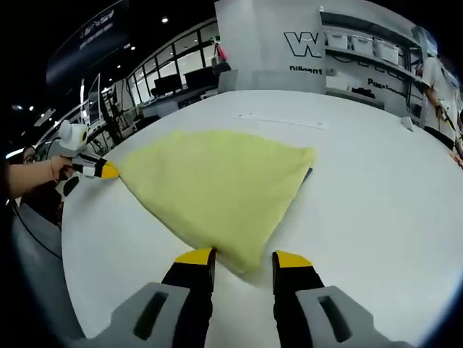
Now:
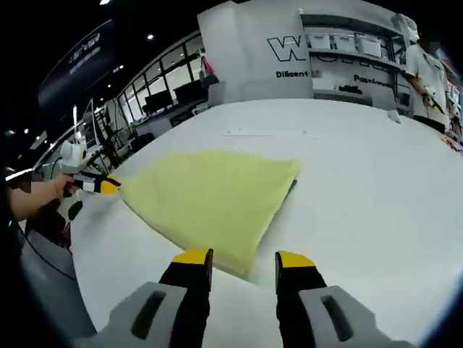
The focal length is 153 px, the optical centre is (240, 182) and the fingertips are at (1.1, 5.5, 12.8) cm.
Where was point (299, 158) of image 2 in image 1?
[314, 147]
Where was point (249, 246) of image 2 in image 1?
[257, 238]
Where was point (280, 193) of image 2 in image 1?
[294, 181]
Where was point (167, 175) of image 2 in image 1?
[169, 151]
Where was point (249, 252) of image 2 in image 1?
[257, 245]
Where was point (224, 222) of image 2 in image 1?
[230, 207]
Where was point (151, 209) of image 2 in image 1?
[149, 189]
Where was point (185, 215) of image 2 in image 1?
[186, 197]
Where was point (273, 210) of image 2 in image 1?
[288, 200]
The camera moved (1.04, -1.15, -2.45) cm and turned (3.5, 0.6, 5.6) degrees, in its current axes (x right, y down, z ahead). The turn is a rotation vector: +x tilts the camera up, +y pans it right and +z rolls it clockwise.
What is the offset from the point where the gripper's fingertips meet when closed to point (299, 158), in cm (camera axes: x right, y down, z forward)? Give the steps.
Match in image 1: (314, 147)
Lens distortion: small
With the camera's turn undone = (314, 147) rotated by (-3.5, -0.6, -5.6) degrees = (308, 150)
Shift in x = 308 - 299 = 9 px, too small to triangulate
Depth by eye: about 27.6 cm
Right of the camera: about 11.3 cm
Down from the camera: about -4.5 cm
Offset = (right, down, depth) - fingertips = (11.3, -4.5, 27.6) - (1.1, 5.5, 12.8) = (10.2, -10.0, 14.8) cm
Is that point where the fingertips would close? no
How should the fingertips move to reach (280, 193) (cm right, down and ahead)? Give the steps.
Match in image 1: (294, 181)
Lens distortion: too large to triangulate
Depth by eye: about 19.8 cm
Right of the camera: about 5.3 cm
Down from the camera: about 1.6 cm
Offset = (right, down, depth) - fingertips = (5.3, 1.6, 19.8) - (1.1, 5.5, 12.8) = (4.2, -3.9, 7.0) cm
Is that point where the fingertips would close? no
